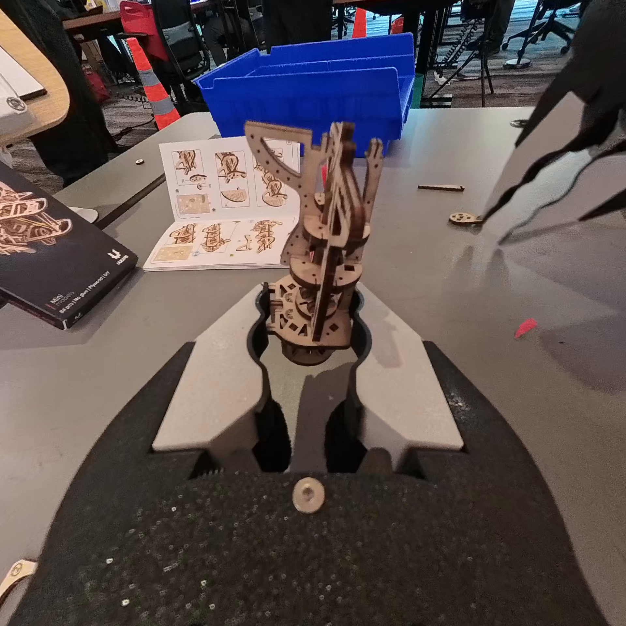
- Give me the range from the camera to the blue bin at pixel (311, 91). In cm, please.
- About 34.1 cm
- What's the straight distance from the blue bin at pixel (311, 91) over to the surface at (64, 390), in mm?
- About 420 mm
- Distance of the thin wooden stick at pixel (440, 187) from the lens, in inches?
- About 12.5 in
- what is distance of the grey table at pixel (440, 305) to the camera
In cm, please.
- About 21.8 cm
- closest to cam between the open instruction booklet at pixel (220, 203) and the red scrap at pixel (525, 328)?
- The red scrap
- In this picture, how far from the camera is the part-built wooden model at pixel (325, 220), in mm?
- About 84 mm
